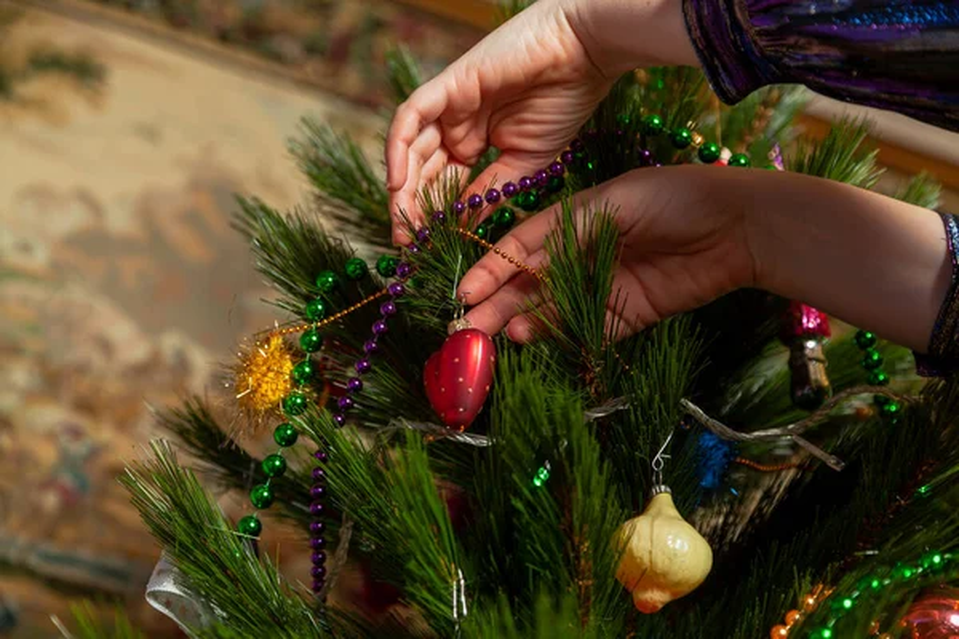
**Question:** If I'm looking through this camera, how far away is the hanging ornament loop seen at (659, 468) (millimeters)?
**Answer:** about 652 mm

**Question:** The blue ornament seen at (713, 459) or the cream onion-shaped ornament seen at (660, 551): which one is farther away from the camera?
**Answer:** the blue ornament

**Question:** What's the depth to the red heart ornament seen at (461, 377) (millimeters)?
**Answer:** about 680 mm

**Question:** Work out how far the spot at (322, 262) is from the camera's viewpoint. [millimeters]
**Answer:** about 780 mm

**Question:** Depth estimate for the spot at (278, 384), please. [millimeters]
**Answer:** about 735 mm

**Question:** Give the depth of the spot at (654, 205) relative to the camera. [millimeters]
**Answer:** about 716 mm

**Question:** What's the range from the camera to the spot at (718, 13) (millimeters)?
**Answer:** about 665 mm

